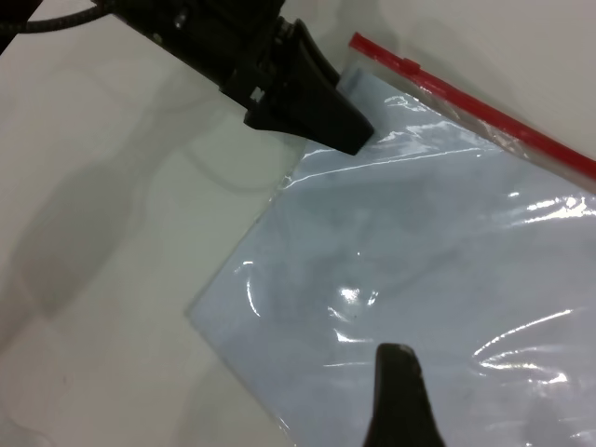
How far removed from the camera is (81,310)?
46.5 cm

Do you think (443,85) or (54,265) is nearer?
(443,85)

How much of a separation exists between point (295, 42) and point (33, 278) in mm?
341

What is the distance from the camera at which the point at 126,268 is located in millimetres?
457

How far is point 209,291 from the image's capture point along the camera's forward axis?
0.409 meters

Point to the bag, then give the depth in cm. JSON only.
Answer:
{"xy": [419, 270], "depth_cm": 34.0}

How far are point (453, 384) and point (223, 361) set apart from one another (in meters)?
0.155

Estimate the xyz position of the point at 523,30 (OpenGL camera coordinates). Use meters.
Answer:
(0.144, 0.124, -0.357)

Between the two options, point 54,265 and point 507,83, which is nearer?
point 507,83

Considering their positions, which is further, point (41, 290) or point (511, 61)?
point (41, 290)

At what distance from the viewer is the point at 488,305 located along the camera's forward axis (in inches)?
12.39

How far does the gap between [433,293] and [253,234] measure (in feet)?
0.452

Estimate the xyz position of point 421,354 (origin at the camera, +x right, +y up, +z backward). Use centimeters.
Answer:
(7.3, -7.2, -32.4)

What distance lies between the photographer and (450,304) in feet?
1.066

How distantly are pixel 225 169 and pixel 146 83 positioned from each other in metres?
0.141

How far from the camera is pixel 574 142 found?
1.055 feet

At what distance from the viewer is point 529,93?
344mm

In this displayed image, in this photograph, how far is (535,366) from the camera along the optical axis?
0.294m
